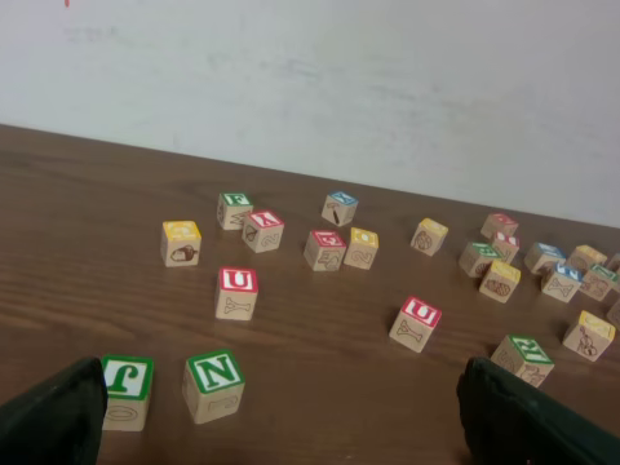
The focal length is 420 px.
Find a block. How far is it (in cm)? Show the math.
Location: (215, 380)
Opposite edges: (203, 355), (223, 416)
Span in pixels = √((223 − 203)² + (416 − 355)²) = 64 px
Physical span ≈ 4.1 cm
Distance from the camera = focal length × physical span ÷ span in pixels = 420 × 4.1 ÷ 64 = 26.9 cm
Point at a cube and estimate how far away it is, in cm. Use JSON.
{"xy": [518, 355], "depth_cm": 33.8}
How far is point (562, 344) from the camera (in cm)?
41.1
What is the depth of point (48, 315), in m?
0.307
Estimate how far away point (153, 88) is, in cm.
55.3
